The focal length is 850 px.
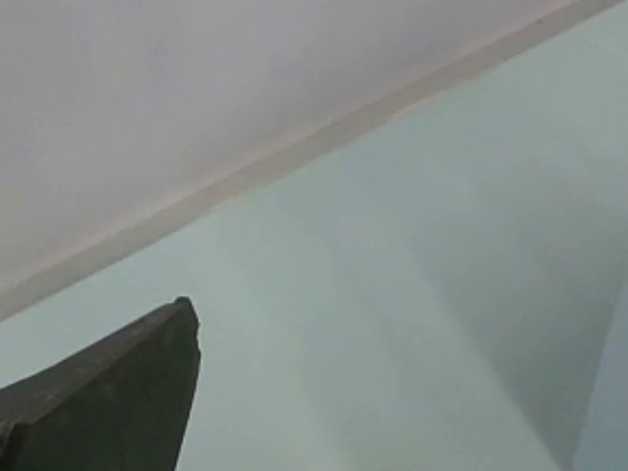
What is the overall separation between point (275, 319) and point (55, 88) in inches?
8.10

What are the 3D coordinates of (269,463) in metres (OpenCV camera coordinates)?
(-0.027, 0.144, 0.551)

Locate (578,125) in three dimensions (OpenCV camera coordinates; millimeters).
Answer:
(209, -87, 650)

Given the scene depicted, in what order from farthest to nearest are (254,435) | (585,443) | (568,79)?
(568,79), (254,435), (585,443)

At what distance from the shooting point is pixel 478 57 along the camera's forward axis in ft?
2.318

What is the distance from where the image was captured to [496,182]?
0.634 meters

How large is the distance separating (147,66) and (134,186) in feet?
0.348

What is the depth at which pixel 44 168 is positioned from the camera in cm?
59.7

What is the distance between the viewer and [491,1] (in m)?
0.679

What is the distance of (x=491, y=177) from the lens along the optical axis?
63.7cm

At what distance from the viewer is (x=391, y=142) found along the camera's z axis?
0.672 meters

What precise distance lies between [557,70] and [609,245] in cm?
17.2

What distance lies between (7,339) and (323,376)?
0.228m

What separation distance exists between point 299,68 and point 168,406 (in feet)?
1.698

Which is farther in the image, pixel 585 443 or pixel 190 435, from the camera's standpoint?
pixel 190 435

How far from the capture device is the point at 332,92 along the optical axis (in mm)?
673

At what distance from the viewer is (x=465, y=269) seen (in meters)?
0.599

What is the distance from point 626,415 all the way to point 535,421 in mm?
161

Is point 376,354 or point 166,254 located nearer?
point 376,354

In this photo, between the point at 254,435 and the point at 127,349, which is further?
the point at 254,435

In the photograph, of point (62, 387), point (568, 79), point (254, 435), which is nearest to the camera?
point (62, 387)

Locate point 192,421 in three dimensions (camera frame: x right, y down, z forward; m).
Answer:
(-0.077, 0.122, 0.577)

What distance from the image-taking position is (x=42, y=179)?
604mm
